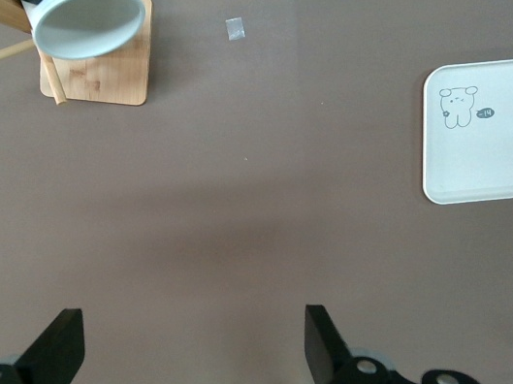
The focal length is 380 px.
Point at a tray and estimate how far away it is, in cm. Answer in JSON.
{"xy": [474, 101], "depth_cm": 58.3}
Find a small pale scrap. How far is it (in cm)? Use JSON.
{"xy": [235, 23], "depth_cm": 56.1}
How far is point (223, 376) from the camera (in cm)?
66.7
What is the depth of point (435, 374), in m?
0.10
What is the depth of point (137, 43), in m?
0.56
